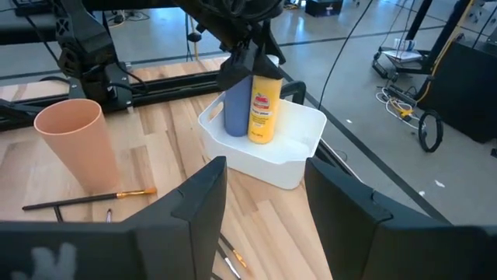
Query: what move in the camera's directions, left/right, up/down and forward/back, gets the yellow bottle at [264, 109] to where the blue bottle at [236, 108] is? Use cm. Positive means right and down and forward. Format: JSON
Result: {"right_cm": -4.8, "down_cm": -0.3, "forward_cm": 1.5}
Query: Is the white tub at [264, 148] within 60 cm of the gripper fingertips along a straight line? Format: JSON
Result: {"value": true}
